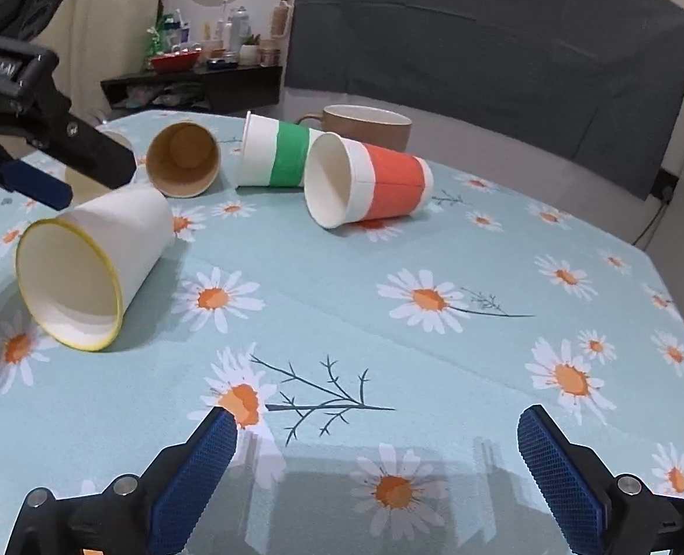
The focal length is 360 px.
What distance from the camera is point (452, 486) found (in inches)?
4.87

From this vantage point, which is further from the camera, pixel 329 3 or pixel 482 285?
pixel 329 3

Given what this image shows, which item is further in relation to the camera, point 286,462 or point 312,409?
point 312,409

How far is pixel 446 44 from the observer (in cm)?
79.1

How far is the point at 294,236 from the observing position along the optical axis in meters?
0.27

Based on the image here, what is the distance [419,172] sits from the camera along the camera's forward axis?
28.4 cm

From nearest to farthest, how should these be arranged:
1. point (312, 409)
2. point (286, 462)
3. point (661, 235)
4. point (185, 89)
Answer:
point (286, 462) < point (312, 409) < point (661, 235) < point (185, 89)

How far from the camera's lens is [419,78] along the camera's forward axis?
2.860ft

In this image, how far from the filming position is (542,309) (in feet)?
0.77

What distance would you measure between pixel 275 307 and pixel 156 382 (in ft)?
0.26

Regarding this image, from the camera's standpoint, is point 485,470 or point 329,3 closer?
point 485,470

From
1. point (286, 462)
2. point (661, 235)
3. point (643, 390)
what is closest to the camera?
point (286, 462)

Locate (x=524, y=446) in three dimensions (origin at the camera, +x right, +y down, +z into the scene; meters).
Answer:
(0.058, 0.053, 0.095)

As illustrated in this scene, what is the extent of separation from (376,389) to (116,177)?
152mm

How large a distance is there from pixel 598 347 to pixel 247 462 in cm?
23.8

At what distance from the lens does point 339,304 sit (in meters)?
0.21

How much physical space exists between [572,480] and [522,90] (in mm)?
972

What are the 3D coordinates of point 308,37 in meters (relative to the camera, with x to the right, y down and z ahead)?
(-0.121, -0.760, 0.950)

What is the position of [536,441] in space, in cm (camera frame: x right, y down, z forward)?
(5.6, 4.7, 8.6)

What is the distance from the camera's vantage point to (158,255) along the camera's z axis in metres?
0.20

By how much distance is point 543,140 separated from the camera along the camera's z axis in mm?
797

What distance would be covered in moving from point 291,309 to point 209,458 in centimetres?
11.9

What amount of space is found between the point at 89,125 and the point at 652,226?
3.754ft
